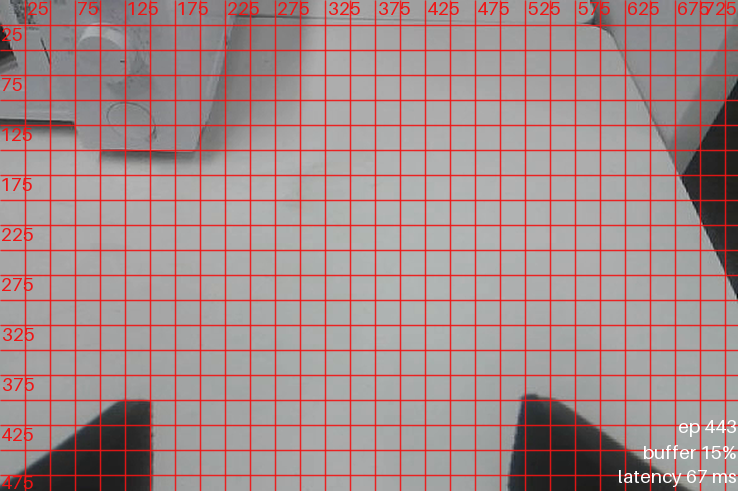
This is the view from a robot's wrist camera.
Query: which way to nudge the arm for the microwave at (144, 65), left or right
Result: Left
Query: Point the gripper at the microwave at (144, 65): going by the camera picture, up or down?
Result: Up
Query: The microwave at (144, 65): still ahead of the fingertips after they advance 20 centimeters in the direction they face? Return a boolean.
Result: True
